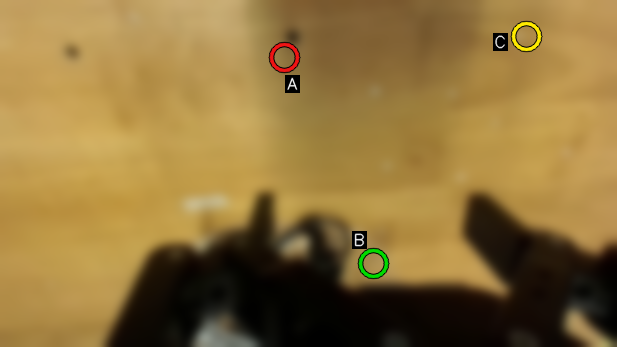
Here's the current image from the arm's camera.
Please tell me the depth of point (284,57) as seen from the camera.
approx. 26.9 cm

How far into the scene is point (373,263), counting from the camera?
approx. 38.5 cm

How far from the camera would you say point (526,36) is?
approx. 26.8 cm

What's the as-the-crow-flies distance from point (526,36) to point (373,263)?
approx. 25.2 cm

